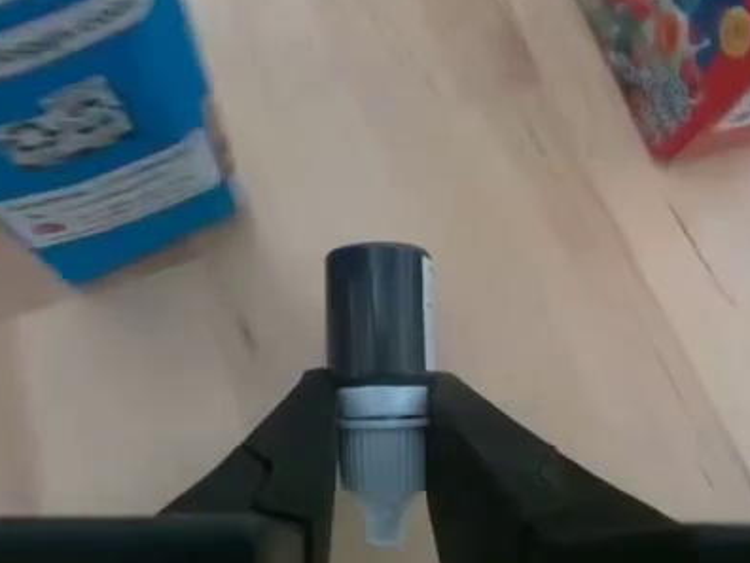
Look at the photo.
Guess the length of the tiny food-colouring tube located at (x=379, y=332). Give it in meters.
~0.047 m
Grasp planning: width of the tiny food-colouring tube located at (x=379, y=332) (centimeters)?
~1.3 cm
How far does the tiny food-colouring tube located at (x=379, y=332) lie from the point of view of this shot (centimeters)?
~9.6 cm
